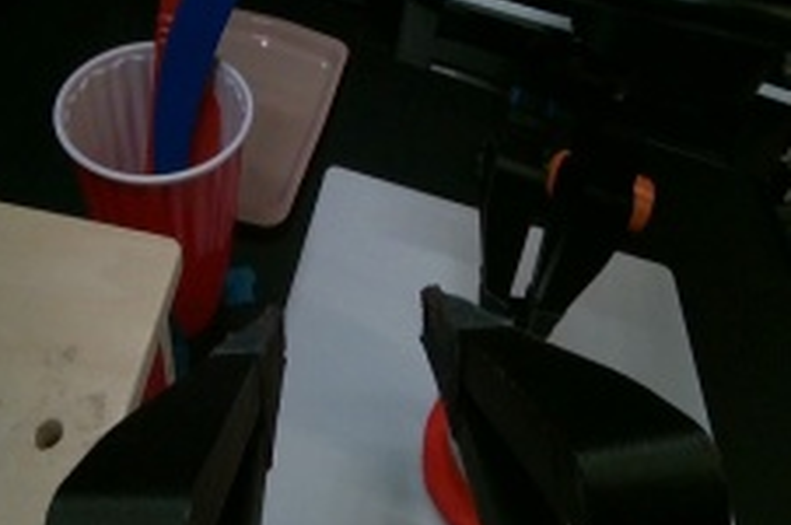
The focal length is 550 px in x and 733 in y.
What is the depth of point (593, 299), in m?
0.373
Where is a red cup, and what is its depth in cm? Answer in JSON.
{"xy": [103, 113], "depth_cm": 28.9}
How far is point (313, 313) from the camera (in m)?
0.343
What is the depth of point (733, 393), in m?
0.339
